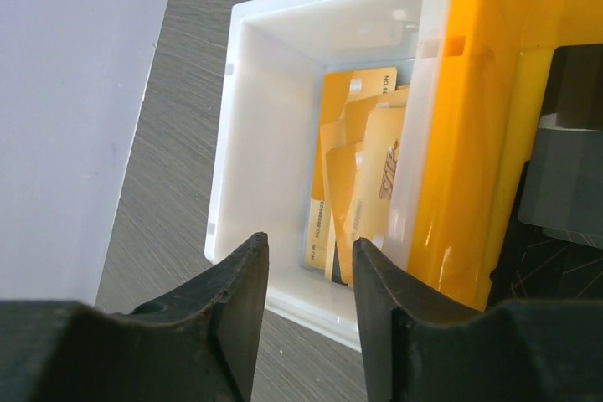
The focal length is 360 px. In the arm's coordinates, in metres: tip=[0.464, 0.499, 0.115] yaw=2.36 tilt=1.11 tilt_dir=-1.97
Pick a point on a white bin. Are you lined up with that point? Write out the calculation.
White bin: at (298, 39)
Going straight down, the gripper lands at: (391, 241)
Error right in the picture ≈ -0.033 m
Error up in the picture ≈ 0.113 m
Picture right, in the arm's axes = (cos(yaw), sin(yaw)) = (cos(2.36), sin(2.36)) = (-0.710, 0.704)
Picture up, in the arm's axes = (-sin(yaw), cos(yaw)) = (-0.704, -0.710)
Move = error right × picture right + error up × picture up = -0.033 × (-0.710, 0.704) + 0.113 × (-0.704, -0.710) = (-0.056, -0.103) m
Goal = tip + move = (0.464, 0.499) + (-0.056, -0.103) = (0.408, 0.396) m
Distance to move = √((-0.056)² + (-0.103)²) = 0.117 m
Lined up (within 0.02 m)? 0.117 ≥ 0.02, so no
